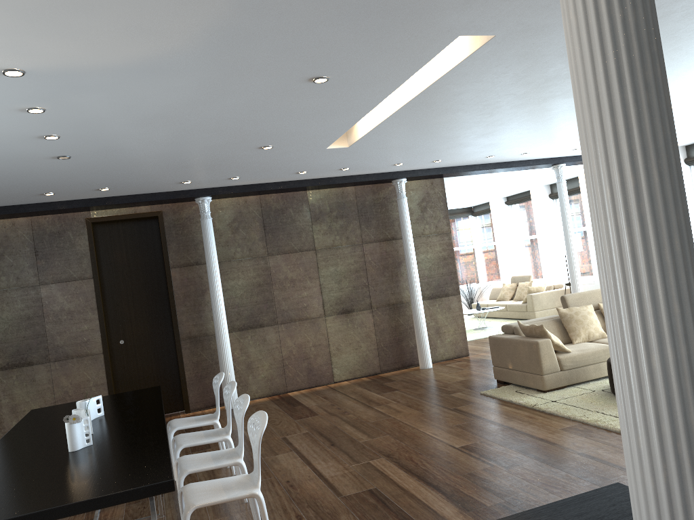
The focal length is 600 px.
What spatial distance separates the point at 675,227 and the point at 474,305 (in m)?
14.2

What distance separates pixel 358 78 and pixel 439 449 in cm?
313

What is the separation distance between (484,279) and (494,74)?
44.3 feet

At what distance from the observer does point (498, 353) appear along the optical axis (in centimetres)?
723

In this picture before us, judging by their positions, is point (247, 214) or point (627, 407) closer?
point (627, 407)

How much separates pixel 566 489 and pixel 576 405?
205 centimetres

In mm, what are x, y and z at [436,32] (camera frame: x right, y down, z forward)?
(547, -1395, 3686)

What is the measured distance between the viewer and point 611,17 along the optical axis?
3.50 ft

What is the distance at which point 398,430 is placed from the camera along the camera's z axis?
5.92 meters

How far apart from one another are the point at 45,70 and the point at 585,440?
466 cm

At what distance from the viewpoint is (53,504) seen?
9.30 ft

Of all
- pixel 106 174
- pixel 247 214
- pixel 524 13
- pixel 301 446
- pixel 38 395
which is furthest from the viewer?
pixel 247 214

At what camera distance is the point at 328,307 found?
8951mm

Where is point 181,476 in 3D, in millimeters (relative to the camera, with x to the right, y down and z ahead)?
(-1095, 1437, 3989)

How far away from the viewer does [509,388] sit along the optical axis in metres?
6.92

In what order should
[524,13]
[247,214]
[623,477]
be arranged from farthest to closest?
[247,214] > [623,477] > [524,13]

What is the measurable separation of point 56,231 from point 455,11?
6349mm

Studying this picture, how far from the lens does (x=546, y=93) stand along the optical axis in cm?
555

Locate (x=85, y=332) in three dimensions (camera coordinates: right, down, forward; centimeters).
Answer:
(-343, 96, 789)

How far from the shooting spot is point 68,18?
2846 millimetres

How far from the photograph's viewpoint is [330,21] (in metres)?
3.30

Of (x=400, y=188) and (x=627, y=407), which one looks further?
(x=400, y=188)
